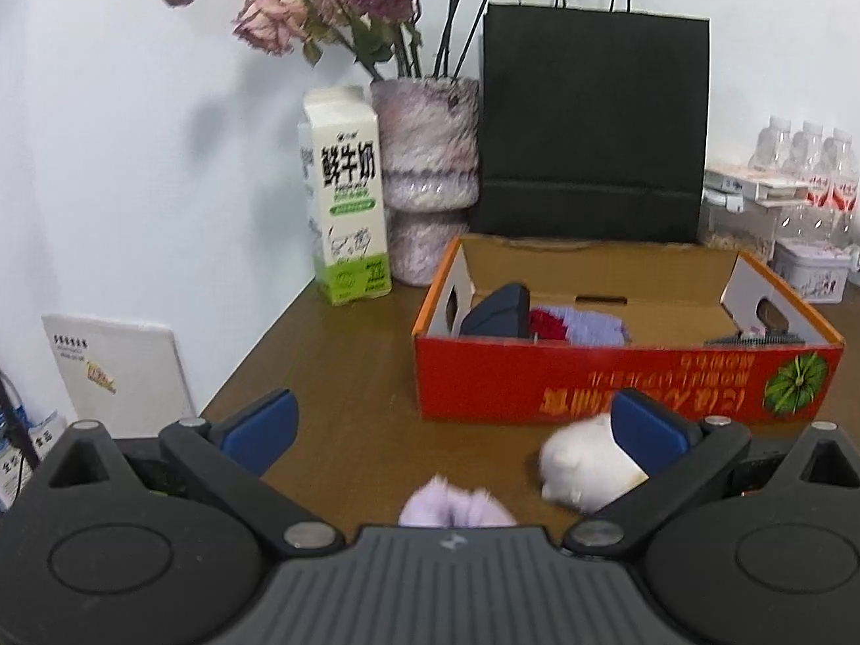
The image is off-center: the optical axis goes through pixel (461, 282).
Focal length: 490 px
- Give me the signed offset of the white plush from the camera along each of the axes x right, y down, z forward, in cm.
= 6.8, 10.3, 23.9
